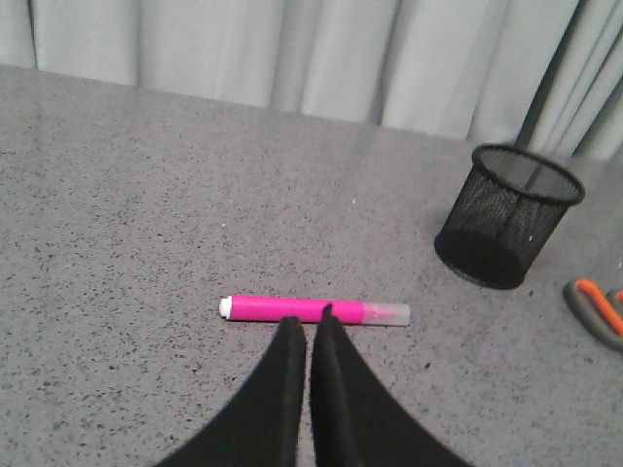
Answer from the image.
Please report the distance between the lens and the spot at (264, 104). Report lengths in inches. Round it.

About 24 in.

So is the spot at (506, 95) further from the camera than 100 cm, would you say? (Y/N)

N.

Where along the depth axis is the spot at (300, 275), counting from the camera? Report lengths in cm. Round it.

About 37 cm.

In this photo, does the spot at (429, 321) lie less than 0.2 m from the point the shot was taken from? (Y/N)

N.

